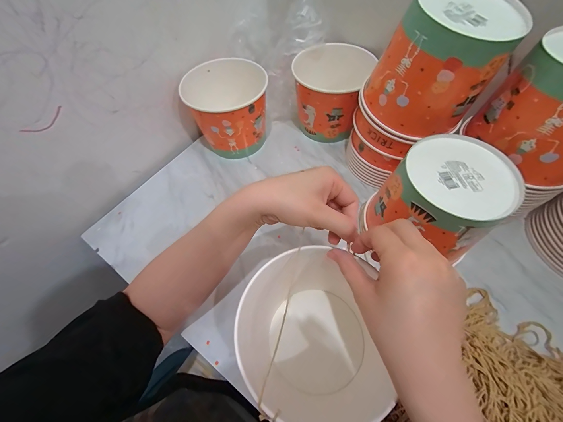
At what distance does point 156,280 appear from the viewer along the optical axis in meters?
0.290

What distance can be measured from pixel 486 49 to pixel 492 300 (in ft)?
1.100

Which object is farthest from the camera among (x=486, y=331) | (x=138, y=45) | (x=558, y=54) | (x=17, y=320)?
(x=17, y=320)

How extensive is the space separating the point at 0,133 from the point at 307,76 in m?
0.507

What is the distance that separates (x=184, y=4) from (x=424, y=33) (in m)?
0.382

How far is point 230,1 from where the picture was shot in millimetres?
471

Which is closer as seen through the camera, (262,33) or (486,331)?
(486,331)

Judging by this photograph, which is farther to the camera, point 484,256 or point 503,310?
point 484,256

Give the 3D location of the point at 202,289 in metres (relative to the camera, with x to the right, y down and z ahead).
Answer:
(-0.098, 0.096, 0.301)

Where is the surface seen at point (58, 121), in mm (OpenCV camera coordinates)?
(-328, -132, 358)

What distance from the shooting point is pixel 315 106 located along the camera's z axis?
1.528ft

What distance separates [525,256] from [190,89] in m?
0.652

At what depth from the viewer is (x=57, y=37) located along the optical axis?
1.017 feet

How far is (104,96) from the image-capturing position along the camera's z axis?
38.6cm

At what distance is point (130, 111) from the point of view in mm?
431

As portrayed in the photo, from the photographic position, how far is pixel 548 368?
30.6cm

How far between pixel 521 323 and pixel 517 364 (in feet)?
0.217

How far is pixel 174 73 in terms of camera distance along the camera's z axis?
44.9cm

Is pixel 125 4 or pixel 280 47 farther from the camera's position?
pixel 280 47

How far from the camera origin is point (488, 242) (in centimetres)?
40.0

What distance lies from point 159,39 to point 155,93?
0.085m

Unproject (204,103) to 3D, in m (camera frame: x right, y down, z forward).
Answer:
(-0.158, -0.221, 0.503)

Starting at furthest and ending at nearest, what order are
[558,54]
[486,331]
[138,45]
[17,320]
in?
[17,320], [138,45], [486,331], [558,54]
